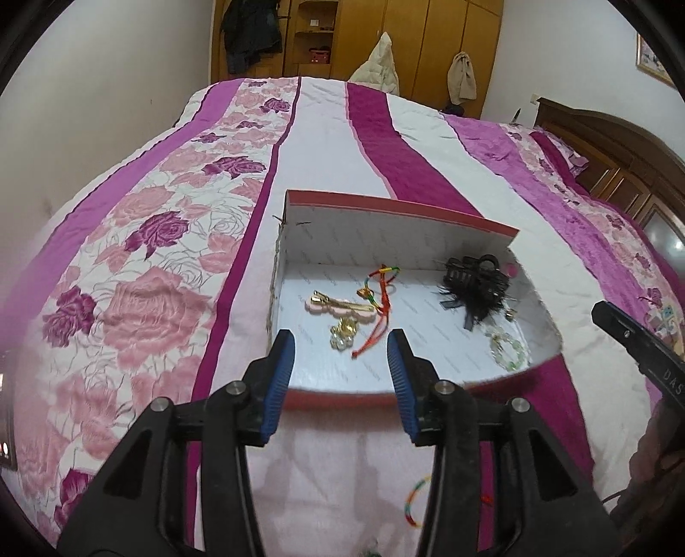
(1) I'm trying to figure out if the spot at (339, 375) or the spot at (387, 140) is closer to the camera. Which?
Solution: the spot at (339, 375)
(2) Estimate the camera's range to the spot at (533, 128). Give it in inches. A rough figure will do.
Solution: about 50 inches
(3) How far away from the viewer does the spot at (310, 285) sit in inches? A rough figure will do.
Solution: about 10 inches
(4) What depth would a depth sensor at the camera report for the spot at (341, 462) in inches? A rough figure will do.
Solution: about 6 inches
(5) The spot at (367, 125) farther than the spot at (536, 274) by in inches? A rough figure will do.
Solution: about 19 inches
